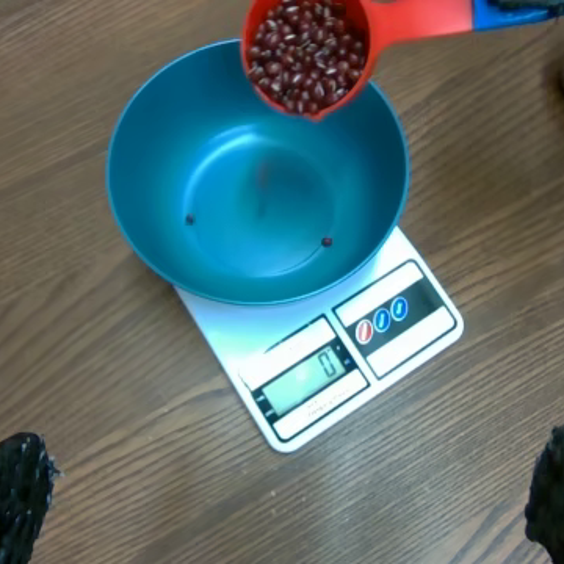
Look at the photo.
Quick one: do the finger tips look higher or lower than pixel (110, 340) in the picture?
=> The finger tips are lower in the picture.
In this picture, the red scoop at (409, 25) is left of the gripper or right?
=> From what I can see, right.
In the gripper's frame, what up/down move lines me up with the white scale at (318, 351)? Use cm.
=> Move the gripper 11.3 cm down.
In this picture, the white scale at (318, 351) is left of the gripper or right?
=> From what I can see, right.
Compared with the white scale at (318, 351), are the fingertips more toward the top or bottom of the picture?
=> The fingertips are nearer the bottom of the picture than the white scale at (318, 351).
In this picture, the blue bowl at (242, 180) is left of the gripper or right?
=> From what I can see, left.
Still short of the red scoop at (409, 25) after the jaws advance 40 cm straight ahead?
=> no
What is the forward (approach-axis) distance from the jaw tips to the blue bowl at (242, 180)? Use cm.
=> Roughly 27.2 cm ahead of the tips.
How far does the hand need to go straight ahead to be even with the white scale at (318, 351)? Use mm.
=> Around 207 mm forward.
